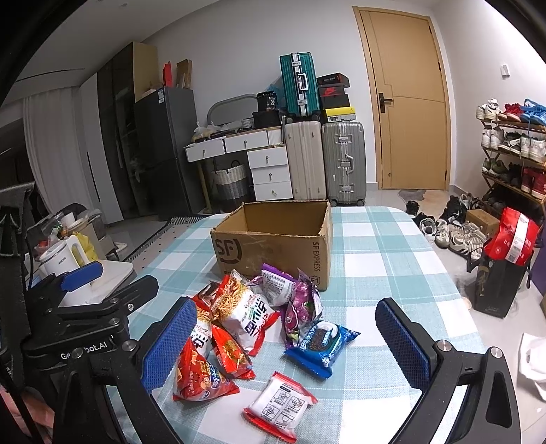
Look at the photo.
Q: quick check: point (148, 100) or the red-edged white sachet at (279, 404) closer to cam?
A: red-edged white sachet at (279, 404)
Q: Which is nearer to us in this shot, point (206, 258) or point (133, 235)?
A: point (206, 258)
Q: Point (350, 373) — depth, in centimetres? Just the number.
A: 21.1
Q: Please report the distance between the lens and point (391, 172). (in centimetres) Just the number.
A: 218.6
Q: farther from camera: point (283, 390) or point (166, 87)?
A: point (166, 87)
